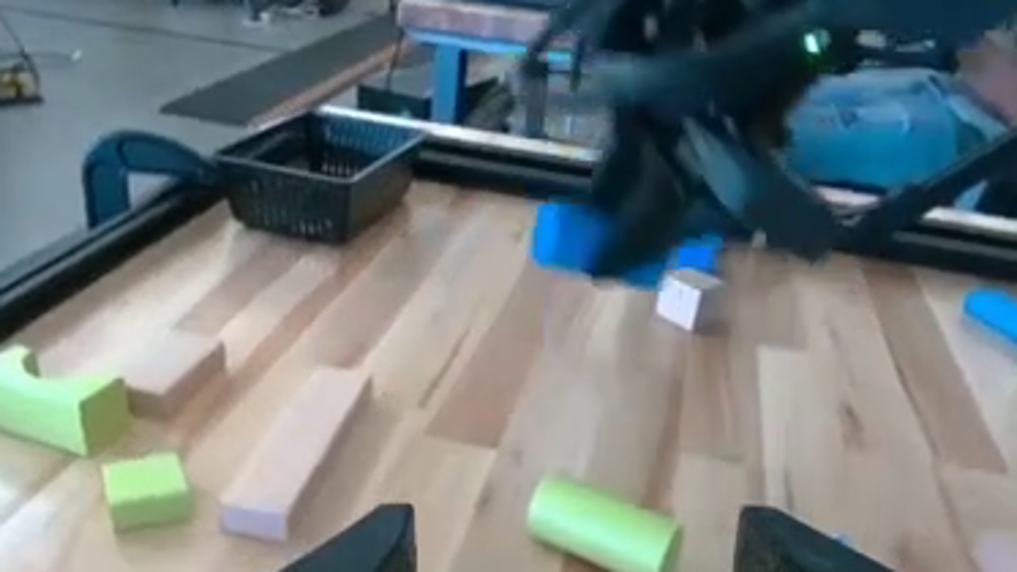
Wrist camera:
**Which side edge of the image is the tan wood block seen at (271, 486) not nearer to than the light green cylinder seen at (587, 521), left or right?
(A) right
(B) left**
(A)

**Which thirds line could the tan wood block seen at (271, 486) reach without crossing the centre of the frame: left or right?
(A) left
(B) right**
(A)

